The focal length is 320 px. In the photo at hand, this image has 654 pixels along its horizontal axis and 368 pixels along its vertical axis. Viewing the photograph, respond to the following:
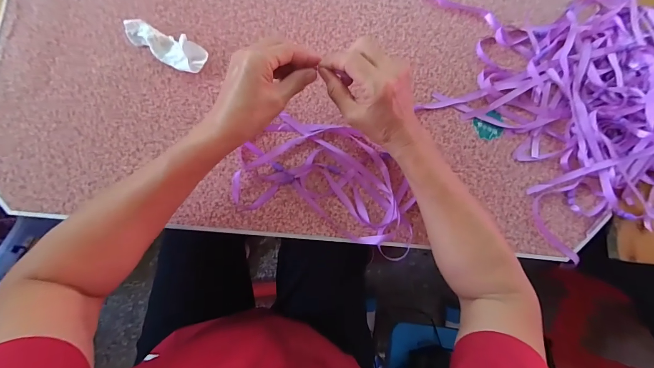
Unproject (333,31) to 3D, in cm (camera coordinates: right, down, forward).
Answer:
(0.9, -21.6, 45.2)

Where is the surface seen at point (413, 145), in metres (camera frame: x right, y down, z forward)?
(0.096, -0.042, 0.355)

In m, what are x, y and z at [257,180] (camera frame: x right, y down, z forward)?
(-0.089, -0.005, 0.413)

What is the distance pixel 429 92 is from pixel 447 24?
0.362 feet

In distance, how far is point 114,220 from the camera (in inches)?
12.04

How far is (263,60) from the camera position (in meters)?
0.305

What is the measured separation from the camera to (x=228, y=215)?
0.404 meters

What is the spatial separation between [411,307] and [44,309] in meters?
0.985

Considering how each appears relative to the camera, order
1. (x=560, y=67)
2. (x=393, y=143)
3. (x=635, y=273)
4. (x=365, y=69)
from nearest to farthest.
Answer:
(x=365, y=69) < (x=393, y=143) < (x=560, y=67) < (x=635, y=273)

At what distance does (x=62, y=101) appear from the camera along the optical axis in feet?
1.337

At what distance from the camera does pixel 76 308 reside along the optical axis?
287 mm

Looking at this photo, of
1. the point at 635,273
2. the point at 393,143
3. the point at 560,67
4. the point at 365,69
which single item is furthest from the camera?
the point at 635,273

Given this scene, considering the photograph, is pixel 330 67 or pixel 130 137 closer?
pixel 330 67

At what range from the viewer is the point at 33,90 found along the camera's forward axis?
0.406 m

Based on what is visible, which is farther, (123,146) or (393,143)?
(123,146)

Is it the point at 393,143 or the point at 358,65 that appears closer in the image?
the point at 358,65

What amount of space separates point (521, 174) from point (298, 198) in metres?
0.307

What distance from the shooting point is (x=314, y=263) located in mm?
501

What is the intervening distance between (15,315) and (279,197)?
26.5 cm

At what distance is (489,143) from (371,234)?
0.210 meters

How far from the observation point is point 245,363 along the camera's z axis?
30.2 centimetres

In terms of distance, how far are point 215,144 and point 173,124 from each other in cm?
14.0

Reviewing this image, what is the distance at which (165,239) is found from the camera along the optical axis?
54.0 cm
